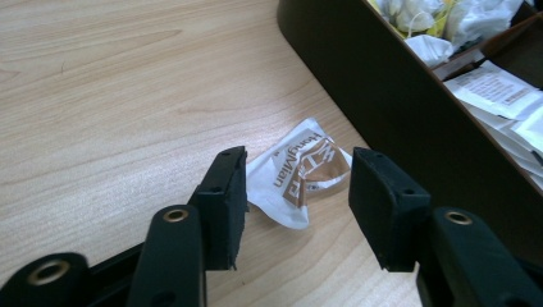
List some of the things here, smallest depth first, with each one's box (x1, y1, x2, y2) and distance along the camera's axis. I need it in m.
white plastic bag: [405, 35, 453, 68]; 0.137 m
dark brown box: [278, 0, 543, 267]; 0.138 m
white brown tea packet: [246, 118, 351, 229]; 0.146 m
white paper packet: [512, 107, 543, 152]; 0.153 m
white paper packet: [487, 128, 543, 177]; 0.154 m
white plastic bag: [444, 0, 523, 51]; 0.157 m
white paper packet: [464, 104, 516, 130]; 0.158 m
white paper packet: [444, 61, 543, 120]; 0.176 m

